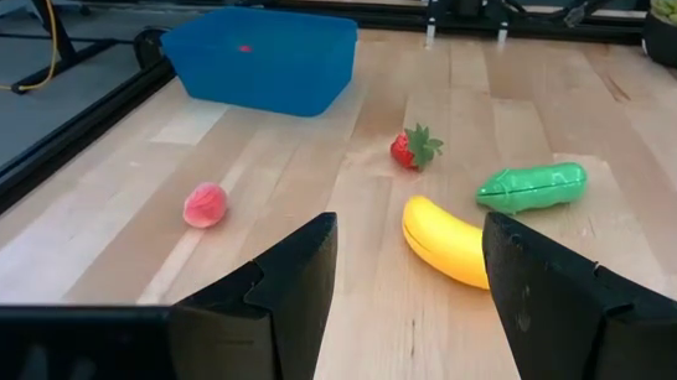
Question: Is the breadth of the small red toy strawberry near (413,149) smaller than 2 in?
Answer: Yep

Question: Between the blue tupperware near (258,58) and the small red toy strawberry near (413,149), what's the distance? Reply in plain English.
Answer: My estimate is 7.0 in.

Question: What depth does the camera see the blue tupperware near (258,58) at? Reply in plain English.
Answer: Estimated at 15.2 in.

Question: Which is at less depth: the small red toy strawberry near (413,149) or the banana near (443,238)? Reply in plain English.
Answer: The banana is closer to the camera.

